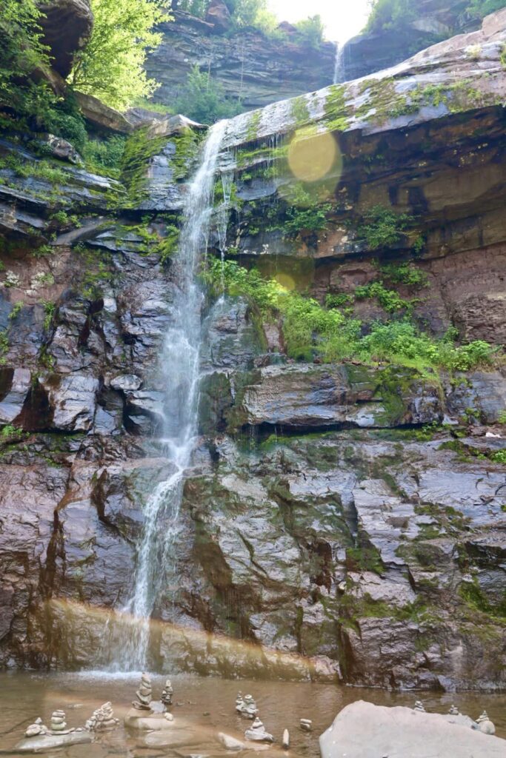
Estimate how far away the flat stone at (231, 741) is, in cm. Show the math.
Edges: (217, 735), (245, 747)
Actual span ≈ 26.3 cm
Span in the image = √((245 − 217)² + (747 − 735)²) = 30 px
Focal length ≈ 540 px
Depth = focal length × actual span / span in the image = 540 × 26.3 / 30 = 473.4 cm
